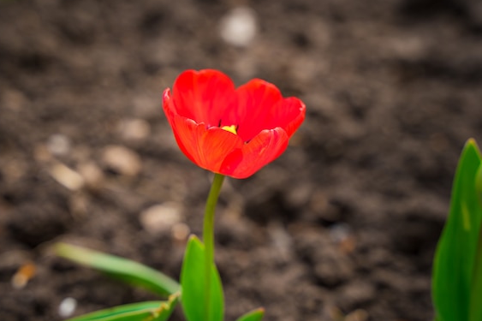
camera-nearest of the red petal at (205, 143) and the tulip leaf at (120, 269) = the red petal
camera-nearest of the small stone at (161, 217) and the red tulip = the red tulip
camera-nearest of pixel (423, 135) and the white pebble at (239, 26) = pixel (423, 135)
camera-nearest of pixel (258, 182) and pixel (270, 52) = pixel (258, 182)
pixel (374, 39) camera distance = 783 mm
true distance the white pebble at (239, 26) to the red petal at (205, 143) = 390 mm
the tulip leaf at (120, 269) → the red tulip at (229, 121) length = 141 mm
